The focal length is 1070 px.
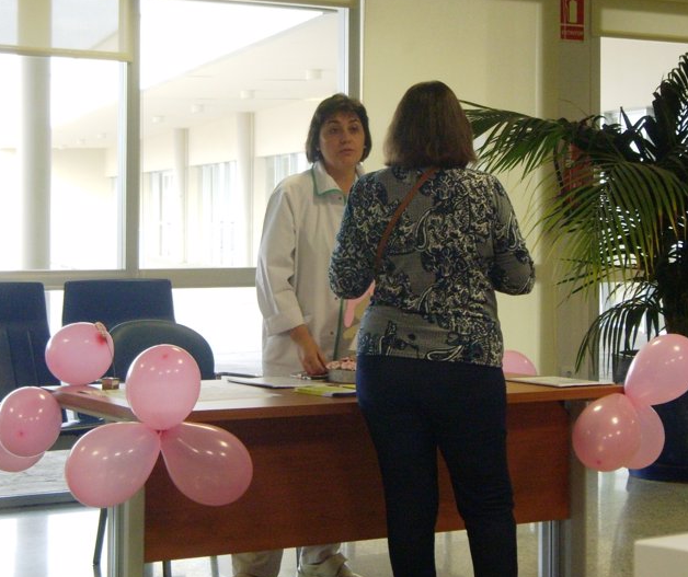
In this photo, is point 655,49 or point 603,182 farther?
point 655,49

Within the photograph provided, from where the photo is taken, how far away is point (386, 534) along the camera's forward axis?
9.16ft

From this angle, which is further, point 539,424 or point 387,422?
point 539,424

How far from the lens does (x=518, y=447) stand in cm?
298

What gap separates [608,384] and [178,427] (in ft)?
4.11

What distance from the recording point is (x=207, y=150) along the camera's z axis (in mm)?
5756

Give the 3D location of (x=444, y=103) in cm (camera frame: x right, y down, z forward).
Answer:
(22, -40, 233)

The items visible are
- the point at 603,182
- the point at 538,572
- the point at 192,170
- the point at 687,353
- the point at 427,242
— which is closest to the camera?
the point at 427,242

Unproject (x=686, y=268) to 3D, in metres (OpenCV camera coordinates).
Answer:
(1.55, -0.09, 4.84)

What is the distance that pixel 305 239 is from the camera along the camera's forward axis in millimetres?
3103

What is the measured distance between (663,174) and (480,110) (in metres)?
1.11

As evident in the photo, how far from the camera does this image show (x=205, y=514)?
2.58 meters

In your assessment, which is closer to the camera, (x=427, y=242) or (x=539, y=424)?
(x=427, y=242)

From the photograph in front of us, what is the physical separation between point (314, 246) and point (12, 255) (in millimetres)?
2399

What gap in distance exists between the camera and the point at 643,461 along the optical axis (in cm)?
291

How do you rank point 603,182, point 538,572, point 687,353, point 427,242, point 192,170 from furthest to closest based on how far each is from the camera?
point 192,170 > point 603,182 > point 538,572 > point 687,353 > point 427,242

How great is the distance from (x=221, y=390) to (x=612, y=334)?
105 inches

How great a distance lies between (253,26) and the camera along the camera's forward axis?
5456 millimetres

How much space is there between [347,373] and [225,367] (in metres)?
5.41

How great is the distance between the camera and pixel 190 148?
5546 millimetres

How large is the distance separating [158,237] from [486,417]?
131 inches

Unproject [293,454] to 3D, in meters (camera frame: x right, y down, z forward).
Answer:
(-0.13, 0.42, 2.71)

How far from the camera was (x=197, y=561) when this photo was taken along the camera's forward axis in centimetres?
369
